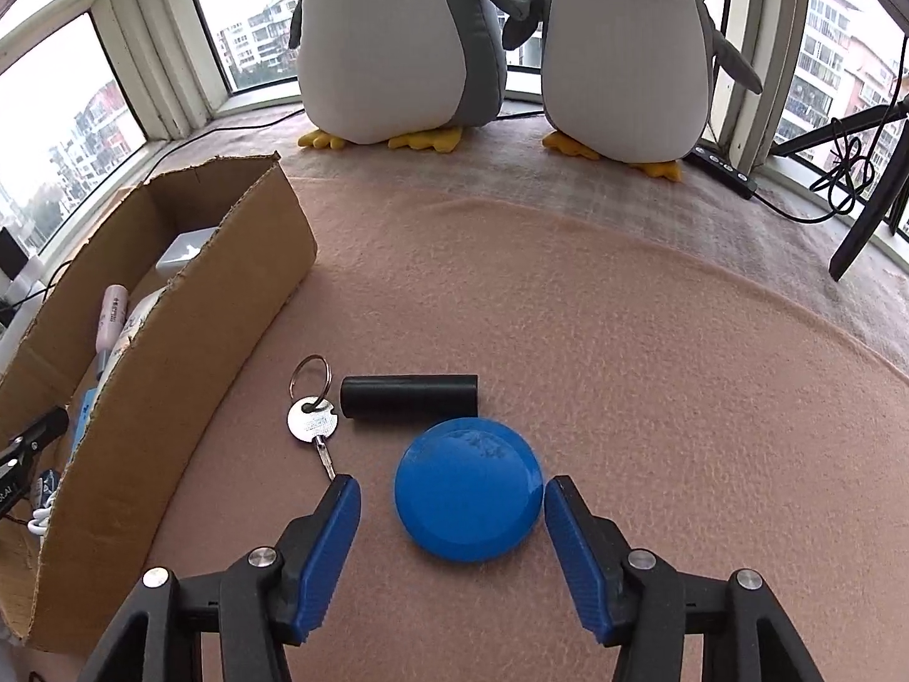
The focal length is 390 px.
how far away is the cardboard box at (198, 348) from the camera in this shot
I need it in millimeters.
133
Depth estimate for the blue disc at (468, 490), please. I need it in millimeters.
119
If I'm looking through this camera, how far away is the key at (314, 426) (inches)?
5.9
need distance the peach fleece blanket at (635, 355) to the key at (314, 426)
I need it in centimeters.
13.9
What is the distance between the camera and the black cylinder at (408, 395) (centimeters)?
14.1
